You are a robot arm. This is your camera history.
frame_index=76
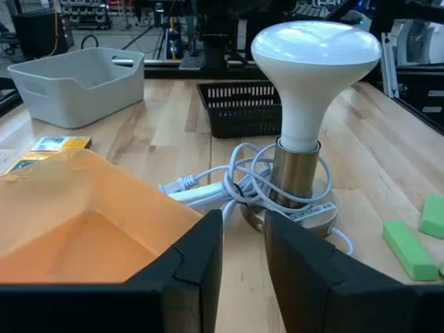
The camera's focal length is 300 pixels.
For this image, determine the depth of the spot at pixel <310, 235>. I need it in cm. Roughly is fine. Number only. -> 8
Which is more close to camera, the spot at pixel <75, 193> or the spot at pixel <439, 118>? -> spot at pixel <75, 193>
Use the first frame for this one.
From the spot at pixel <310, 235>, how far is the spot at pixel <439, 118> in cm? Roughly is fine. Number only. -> 93
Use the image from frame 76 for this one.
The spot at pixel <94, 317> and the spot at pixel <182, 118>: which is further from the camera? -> spot at pixel <182, 118>
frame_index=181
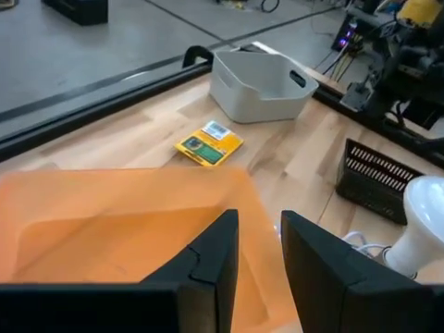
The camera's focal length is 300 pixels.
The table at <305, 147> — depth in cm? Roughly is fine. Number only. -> 59
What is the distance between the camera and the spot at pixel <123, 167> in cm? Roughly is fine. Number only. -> 42
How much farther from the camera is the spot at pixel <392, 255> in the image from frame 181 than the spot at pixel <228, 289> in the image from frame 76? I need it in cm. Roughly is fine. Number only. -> 7
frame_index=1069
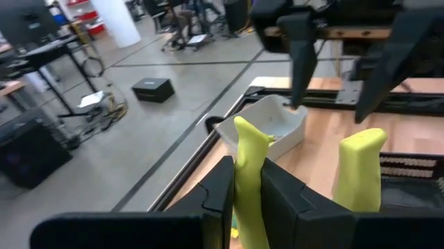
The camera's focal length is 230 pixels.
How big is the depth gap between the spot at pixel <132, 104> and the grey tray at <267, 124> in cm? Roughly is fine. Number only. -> 245
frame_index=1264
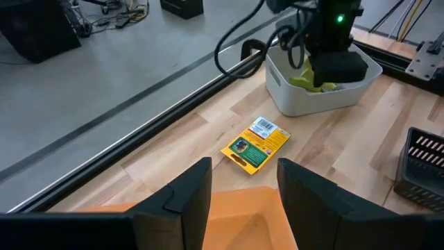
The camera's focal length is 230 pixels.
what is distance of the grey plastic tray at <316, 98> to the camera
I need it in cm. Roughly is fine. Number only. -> 41
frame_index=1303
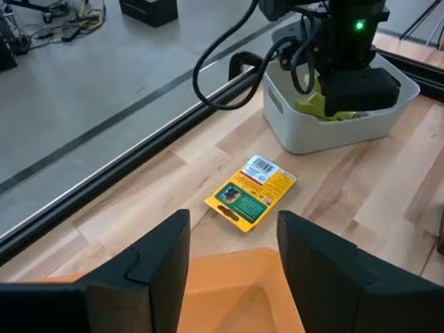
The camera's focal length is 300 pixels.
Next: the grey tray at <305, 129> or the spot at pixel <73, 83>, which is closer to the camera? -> grey tray at <305, 129>
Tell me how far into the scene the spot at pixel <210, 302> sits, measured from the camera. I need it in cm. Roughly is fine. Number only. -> 31
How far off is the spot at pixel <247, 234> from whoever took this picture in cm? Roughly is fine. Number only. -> 37
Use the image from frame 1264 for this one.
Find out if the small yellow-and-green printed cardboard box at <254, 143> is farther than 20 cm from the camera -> yes
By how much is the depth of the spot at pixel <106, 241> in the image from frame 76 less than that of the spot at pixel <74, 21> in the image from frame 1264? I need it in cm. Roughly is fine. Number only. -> 198
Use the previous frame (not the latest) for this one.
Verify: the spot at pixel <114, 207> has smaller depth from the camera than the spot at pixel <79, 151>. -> yes
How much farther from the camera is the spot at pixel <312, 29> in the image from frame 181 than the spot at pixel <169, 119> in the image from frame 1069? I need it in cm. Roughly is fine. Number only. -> 60
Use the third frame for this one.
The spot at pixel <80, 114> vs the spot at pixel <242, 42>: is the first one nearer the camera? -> yes
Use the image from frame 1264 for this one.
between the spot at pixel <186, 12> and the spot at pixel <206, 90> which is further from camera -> spot at pixel <186, 12>
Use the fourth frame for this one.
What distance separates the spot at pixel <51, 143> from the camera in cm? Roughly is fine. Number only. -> 150
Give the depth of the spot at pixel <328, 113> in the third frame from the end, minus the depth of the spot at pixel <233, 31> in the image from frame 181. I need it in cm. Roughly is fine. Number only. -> -212
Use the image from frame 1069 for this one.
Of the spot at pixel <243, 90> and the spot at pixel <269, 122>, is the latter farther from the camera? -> no
